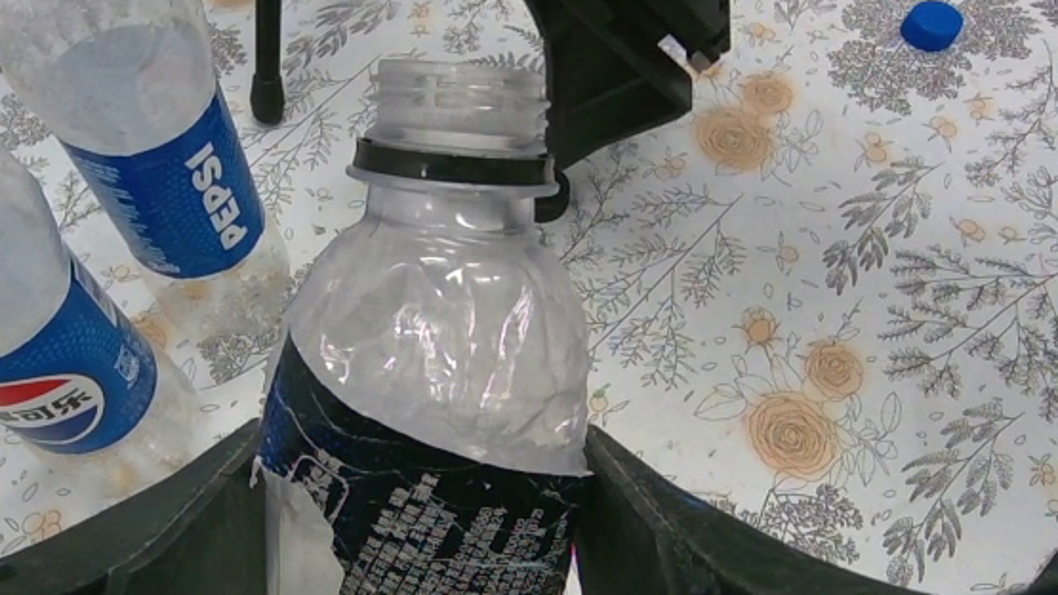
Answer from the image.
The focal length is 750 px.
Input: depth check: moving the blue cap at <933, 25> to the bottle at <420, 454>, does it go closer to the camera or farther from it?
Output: closer
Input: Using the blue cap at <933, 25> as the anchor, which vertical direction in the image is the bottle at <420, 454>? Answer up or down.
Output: down
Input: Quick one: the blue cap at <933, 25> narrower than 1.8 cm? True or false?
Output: false
